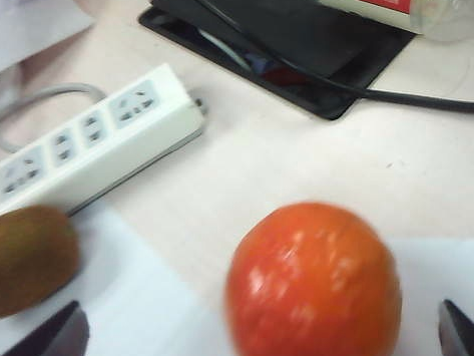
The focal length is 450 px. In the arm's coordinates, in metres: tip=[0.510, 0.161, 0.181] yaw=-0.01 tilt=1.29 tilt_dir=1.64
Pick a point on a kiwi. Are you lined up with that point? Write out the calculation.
Kiwi: pixel (27, 247)
Where the gripper would land if it went straight down: below the image
Offset right in the image ~ -0.179 m
Offset up in the image ~ 0.082 m
Image right, in the arm's axes = (cos(yaw), sin(yaw)) = (cos(-0.01), sin(-0.01)) = (1.000, -0.010)
Image up, in the arm's axes = (-sin(yaw), cos(yaw)) = (0.010, 1.000)
Move = offset right * image right + offset up * image up = -0.179 * (1.000, -0.010) + 0.082 * (0.010, 1.000) = (-0.178, 0.084) m
New position = tip + move = (0.510, 0.161) + (-0.178, 0.084) = (0.332, 0.245) m
Length of the move = sqrt((-0.178)**2 + 0.084**2) = 0.197 m
Lined up (within 0.02 m)? 0.197 >= 0.02, so no
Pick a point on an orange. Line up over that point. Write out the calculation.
Orange: pixel (314, 300)
Where the gripper would land if it went straight down: below the image
Offset right in the image ~ -0.006 m
Offset up in the image ~ 0.028 m
Image right, in the arm's axes = (cos(yaw), sin(yaw)) = (cos(-0.01), sin(-0.01)) = (1.000, -0.010)
Image up, in the arm's axes = (-sin(yaw), cos(yaw)) = (0.010, 1.000)
Move = offset right * image right + offset up * image up = -0.006 * (1.000, -0.010) + 0.028 * (0.010, 1.000) = (-0.006, 0.028) m
New position = tip + move = (0.510, 0.161) + (-0.006, 0.028) = (0.504, 0.189) m
Length of the move = sqrt((-0.006)**2 + 0.028**2) = 0.029 m
Lined up before moving (within 0.02 m)? 0.029 >= 0.02, so no
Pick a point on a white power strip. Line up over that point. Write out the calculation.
White power strip: pixel (67, 168)
Where the gripper would land if it went straight down: below the image
Offset right in the image ~ -0.181 m
Offset up in the image ~ 0.141 m
Image right, in the arm's axes = (cos(yaw), sin(yaw)) = (cos(-0.01), sin(-0.01)) = (1.000, -0.010)
Image up, in the arm's axes = (-sin(yaw), cos(yaw)) = (0.010, 1.000)
Move = offset right * image right + offset up * image up = -0.181 * (1.000, -0.010) + 0.141 * (0.010, 1.000) = (-0.180, 0.143) m
New position = tip + move = (0.510, 0.161) + (-0.180, 0.143) = (0.330, 0.304) m
Length of the move = sqrt((-0.180)**2 + 0.143**2) = 0.230 m
Lined up before moving (within 0.02 m)? 0.230 >= 0.02, so no
